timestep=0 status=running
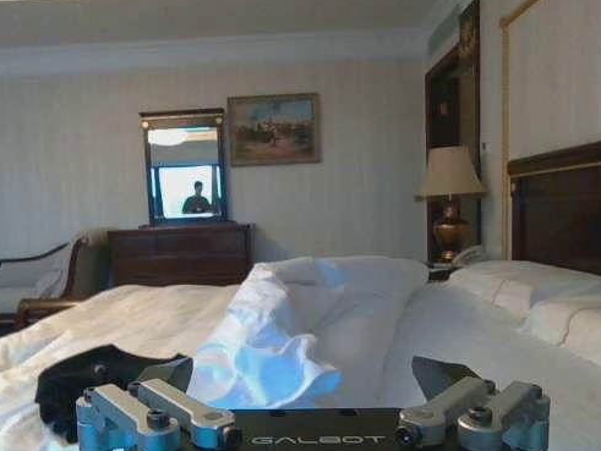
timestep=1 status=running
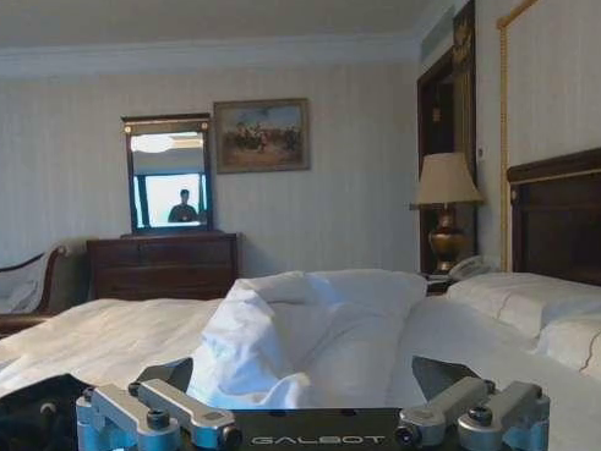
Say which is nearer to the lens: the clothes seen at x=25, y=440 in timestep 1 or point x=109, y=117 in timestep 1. The clothes seen at x=25, y=440 in timestep 1
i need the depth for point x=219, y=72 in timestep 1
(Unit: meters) 4.11 meters
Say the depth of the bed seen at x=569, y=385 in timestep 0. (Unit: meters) 1.05 meters
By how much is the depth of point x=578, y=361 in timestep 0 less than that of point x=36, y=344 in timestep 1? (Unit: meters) 0.22 meters
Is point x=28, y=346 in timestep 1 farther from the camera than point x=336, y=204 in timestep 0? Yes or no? No
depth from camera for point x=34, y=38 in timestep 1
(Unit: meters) 3.76 meters
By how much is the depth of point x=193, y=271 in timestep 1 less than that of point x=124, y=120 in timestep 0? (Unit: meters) 0.60 meters
